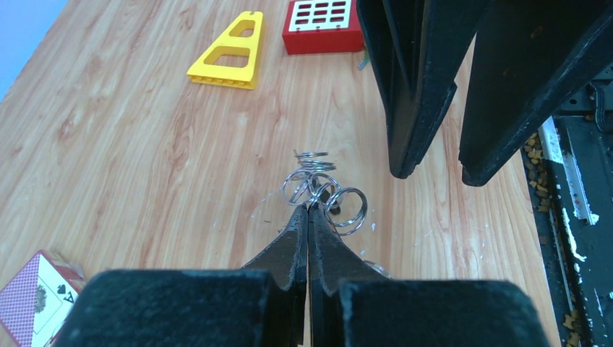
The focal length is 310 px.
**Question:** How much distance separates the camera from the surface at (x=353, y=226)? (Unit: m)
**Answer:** 0.293 meters

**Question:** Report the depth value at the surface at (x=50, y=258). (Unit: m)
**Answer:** 0.317 meters

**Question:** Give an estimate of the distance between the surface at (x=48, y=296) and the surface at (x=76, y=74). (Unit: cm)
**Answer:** 34.2 centimeters

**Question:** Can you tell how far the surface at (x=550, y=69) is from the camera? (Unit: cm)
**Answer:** 9.5 centimeters

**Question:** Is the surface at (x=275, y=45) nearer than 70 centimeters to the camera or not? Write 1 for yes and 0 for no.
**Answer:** 1

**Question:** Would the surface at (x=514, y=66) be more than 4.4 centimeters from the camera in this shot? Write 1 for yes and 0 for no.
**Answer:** 1

